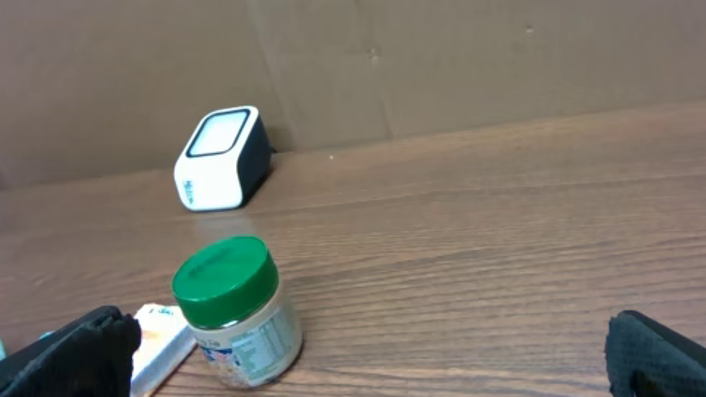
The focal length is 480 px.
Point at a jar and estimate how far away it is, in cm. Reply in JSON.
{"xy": [229, 293], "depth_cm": 29.1}
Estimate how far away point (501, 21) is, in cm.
56.3
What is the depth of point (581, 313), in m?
0.318
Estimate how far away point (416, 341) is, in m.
0.330
